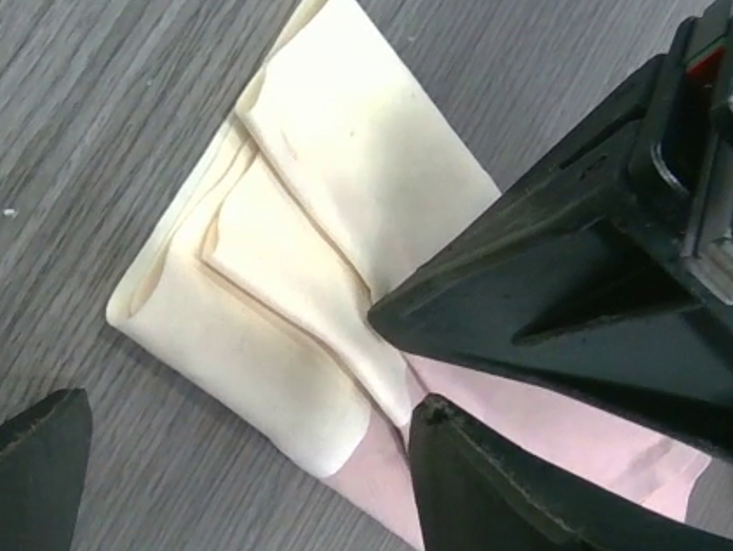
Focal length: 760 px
What depth does the camera see pixel 533,414 at? [inches] Answer in JSON.
=> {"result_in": 9.5}
the depth at pixel 201,82? [inches] Answer in JSON.
=> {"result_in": 5.9}
I want to know how far pixel 26,365 is from the camera. [inches] Answer in JSON.
=> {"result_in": 5.4}
Is pixel 592,204 nearer the camera than pixel 281,269, or is it the reverse? Answer in JSON.
=> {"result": "pixel 592,204"}
How far off is pixel 145,468 from whoever took this picture? [inches] Answer in JSON.
=> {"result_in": 6.3}
